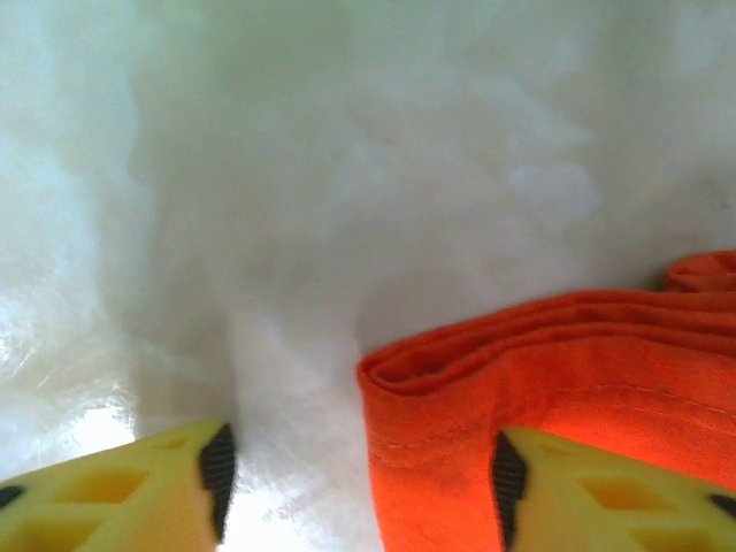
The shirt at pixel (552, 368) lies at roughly 9.4 centimeters from the camera.
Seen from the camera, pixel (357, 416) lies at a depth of 10.0 centimeters.
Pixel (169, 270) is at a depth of 8.6 centimeters.
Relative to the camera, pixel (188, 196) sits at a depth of 8.3 centimeters.
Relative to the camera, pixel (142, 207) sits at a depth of 8.3 centimeters.
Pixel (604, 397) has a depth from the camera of 9.5 centimeters.
